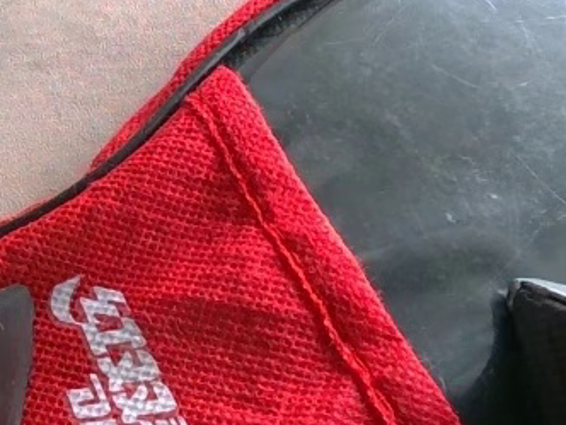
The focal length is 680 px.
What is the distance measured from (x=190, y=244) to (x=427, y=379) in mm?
39

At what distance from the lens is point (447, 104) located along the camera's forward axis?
0.368ft

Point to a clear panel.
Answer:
[522, 122]

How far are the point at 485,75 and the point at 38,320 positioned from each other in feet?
0.266

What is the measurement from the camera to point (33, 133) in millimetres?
114

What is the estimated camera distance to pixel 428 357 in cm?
9.4

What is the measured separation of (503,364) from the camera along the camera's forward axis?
0.099m

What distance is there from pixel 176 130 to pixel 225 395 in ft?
0.143

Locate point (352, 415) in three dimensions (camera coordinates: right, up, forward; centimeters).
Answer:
(0.9, -2.8, 9.4)

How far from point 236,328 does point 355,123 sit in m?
0.037

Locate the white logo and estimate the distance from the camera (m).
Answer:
(132, 408), 0.092 m

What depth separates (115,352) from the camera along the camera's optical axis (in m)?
0.096

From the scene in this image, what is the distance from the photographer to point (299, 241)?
4.07 inches

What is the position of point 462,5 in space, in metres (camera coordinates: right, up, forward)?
(0.031, 0.036, 0.122)

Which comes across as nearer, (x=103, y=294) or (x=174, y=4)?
(x=103, y=294)

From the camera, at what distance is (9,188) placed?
0.354 feet

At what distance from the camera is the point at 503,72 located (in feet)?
0.382

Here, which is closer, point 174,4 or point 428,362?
point 428,362

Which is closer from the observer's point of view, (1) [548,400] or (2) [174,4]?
(1) [548,400]
